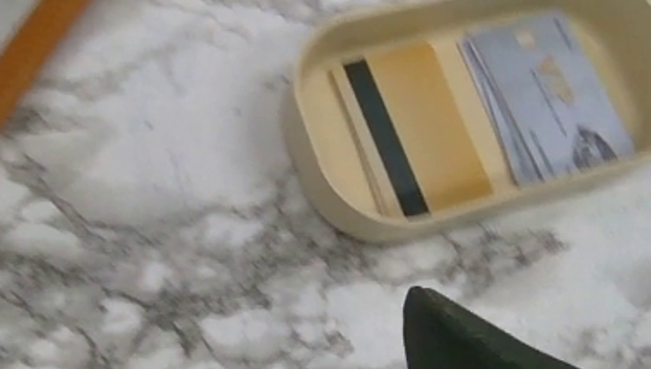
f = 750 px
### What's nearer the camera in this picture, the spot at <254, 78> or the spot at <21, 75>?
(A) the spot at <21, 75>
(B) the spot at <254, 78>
A

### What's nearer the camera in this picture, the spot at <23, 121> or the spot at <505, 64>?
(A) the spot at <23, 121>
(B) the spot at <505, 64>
A

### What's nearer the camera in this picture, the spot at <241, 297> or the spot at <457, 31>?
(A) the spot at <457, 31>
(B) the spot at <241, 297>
B

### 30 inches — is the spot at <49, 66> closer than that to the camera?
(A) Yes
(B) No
A

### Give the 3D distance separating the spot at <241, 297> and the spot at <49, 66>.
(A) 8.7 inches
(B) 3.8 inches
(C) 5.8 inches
C

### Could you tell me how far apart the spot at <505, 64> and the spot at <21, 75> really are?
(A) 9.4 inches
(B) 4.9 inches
A

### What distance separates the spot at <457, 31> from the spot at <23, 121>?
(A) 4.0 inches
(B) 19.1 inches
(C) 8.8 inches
C

